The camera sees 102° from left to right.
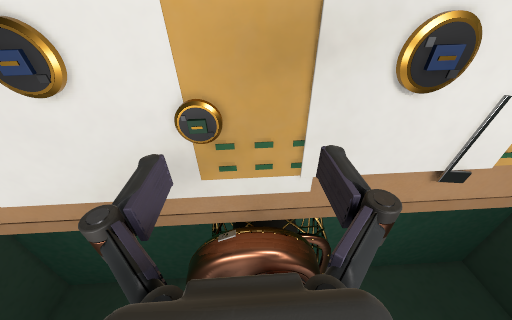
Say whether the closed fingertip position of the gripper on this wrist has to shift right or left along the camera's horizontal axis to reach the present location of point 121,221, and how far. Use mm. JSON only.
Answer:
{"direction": "left", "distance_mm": 51}

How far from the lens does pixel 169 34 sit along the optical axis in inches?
10.79

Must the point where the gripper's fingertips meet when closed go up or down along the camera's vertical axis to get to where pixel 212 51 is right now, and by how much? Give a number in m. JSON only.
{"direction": "up", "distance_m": 0.153}

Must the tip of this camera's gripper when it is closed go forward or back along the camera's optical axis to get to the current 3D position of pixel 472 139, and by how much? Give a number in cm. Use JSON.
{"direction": "forward", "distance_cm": 24.5}

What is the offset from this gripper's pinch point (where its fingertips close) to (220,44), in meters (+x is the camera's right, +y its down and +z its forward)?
(-0.041, -0.160, 0.148)

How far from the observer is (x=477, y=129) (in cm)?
37.3

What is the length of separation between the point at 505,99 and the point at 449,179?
17.0cm

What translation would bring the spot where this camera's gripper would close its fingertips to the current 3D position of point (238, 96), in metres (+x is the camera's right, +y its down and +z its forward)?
(-0.020, -0.102, 0.190)

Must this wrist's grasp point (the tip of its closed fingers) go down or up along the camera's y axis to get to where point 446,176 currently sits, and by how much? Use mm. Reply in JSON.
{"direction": "down", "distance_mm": 31}

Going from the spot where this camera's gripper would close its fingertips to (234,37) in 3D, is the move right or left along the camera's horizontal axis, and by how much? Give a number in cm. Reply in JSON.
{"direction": "left", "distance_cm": 2.1}

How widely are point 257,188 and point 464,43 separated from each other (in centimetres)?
38.7

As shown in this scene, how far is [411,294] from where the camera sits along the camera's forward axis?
194.0 centimetres

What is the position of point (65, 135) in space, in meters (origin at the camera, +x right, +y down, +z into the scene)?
(-0.322, -0.041, 0.354)

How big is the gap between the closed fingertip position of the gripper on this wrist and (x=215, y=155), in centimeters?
26.2

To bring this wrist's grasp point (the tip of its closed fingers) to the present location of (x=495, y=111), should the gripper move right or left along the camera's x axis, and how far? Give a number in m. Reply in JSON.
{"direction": "right", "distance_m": 0.407}

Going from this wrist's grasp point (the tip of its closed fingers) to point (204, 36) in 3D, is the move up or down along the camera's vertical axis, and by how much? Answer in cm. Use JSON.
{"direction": "up", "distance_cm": 16.7}

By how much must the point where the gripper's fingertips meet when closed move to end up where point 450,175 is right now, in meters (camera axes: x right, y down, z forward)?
(0.408, 0.029, 0.294)

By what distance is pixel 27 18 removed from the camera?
260 millimetres

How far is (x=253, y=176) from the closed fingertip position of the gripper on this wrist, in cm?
28.9
